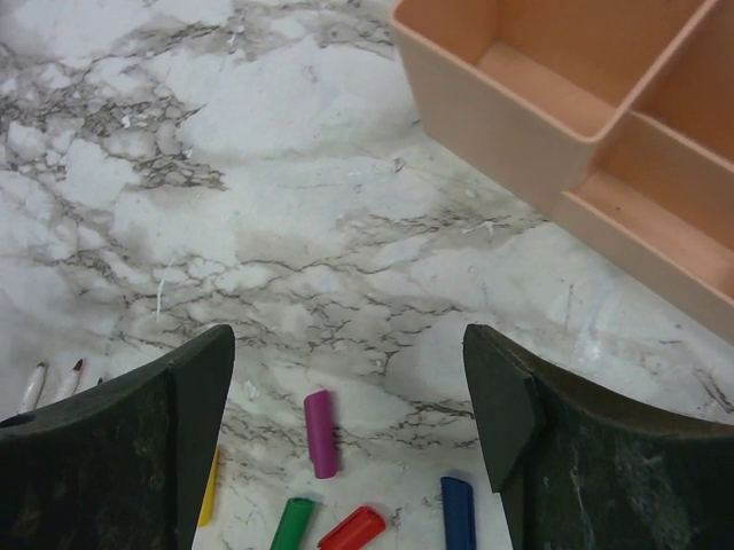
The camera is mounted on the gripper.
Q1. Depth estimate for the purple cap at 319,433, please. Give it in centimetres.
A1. 22.1 centimetres

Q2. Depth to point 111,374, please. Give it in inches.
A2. 10.5 inches

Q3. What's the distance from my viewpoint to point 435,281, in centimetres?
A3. 22.7 centimetres

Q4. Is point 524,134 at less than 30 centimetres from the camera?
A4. yes

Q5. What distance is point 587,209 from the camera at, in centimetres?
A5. 17.5 centimetres

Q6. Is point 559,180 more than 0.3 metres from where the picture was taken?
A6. no

